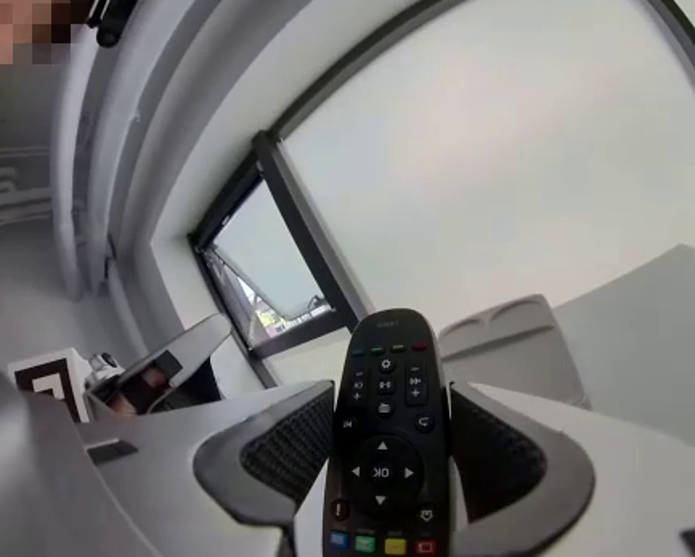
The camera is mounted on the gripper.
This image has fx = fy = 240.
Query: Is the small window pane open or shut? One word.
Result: Open
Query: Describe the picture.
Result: A gripper holds a black remote control with colored buttons in a room with large, dark-framed windows.
Query: Is the point at (509, 326) farther from the camera than the black remote control at (386, 467), or is it the other way around? Reply in plain English.
Result: The point at (509, 326) is the more distant one.
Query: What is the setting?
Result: It is an indoor room with pale walls and dark-framed windows.
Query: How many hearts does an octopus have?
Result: Three hearts
